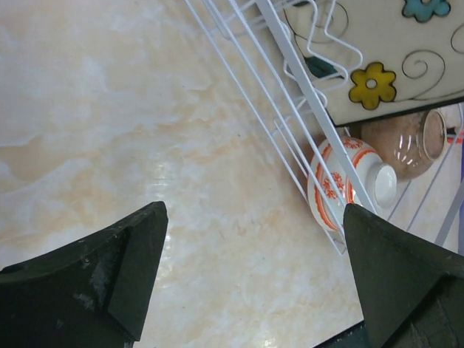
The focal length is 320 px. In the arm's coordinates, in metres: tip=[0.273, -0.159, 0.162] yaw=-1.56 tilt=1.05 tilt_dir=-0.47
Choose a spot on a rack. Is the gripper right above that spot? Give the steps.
Rack: at (292, 113)
Where the gripper would land: (141, 195)
Error right in the image ≈ 0.167 m
Error up in the image ≈ 0.086 m
Image right, in the arm's axes = (cos(yaw), sin(yaw)) = (cos(-1.56), sin(-1.56)) = (0.011, -1.000)
Image up, in the arm's axes = (-sin(yaw), cos(yaw)) = (1.000, 0.011)
Move = error right * image right + error up * image up = 0.167 * (0.011, -1.000) + 0.086 * (1.000, 0.011) = (0.088, -0.166) m
New position = tip + move = (0.273, -0.159) + (0.088, -0.166) = (0.361, -0.325) m
Length of the move = sqrt(0.088^2 + (-0.166)^2) = 0.188 m
Lined up (within 0.02 m)? 0.188 >= 0.02, so no
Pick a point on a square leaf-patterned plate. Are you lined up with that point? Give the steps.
Square leaf-patterned plate: at (455, 48)
Where the gripper would land: (141, 195)
Error right in the image ≈ 0.210 m
Error up in the image ≈ 0.125 m
Image right, in the arm's axes = (cos(yaw), sin(yaw)) = (cos(-1.56), sin(-1.56)) = (0.011, -1.000)
Image up, in the arm's axes = (-sin(yaw), cos(yaw)) = (1.000, 0.011)
Move = error right * image right + error up * image up = 0.210 * (0.011, -1.000) + 0.125 * (1.000, 0.011) = (0.127, -0.209) m
New position = tip + move = (0.273, -0.159) + (0.127, -0.209) = (0.400, -0.368) m
Length of the move = sqrt(0.127^2 + (-0.209)^2) = 0.245 m
Lined up (within 0.02 m)? 0.245 >= 0.02, so no
